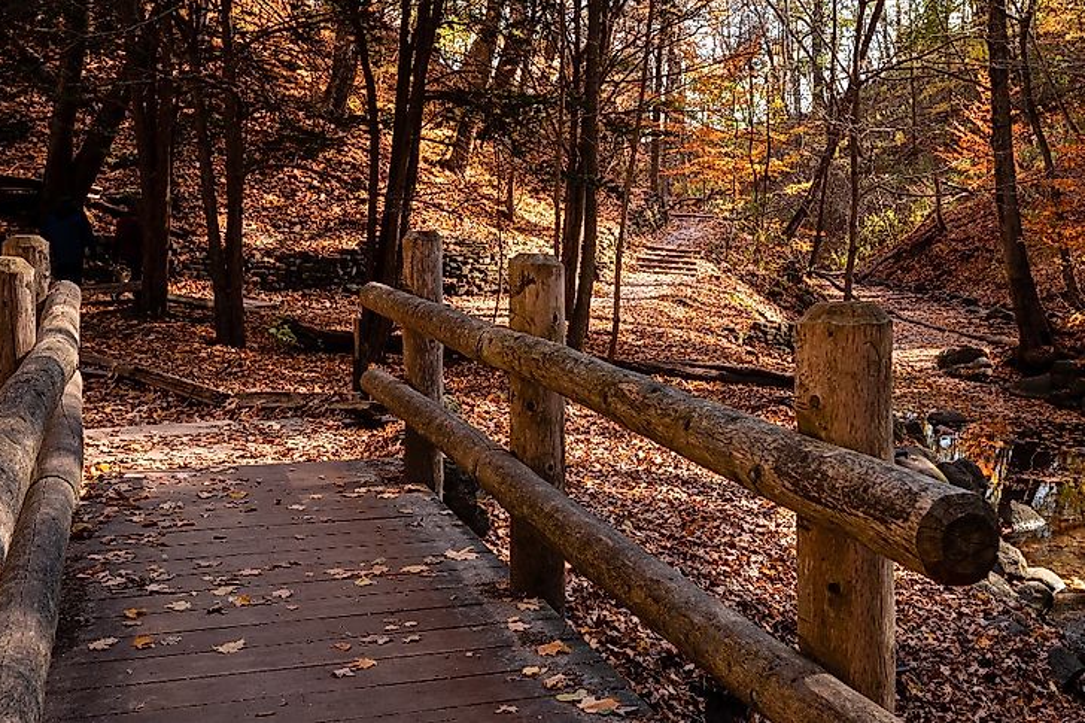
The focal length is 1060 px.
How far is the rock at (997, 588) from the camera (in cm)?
902.3
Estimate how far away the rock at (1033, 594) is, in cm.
930.5
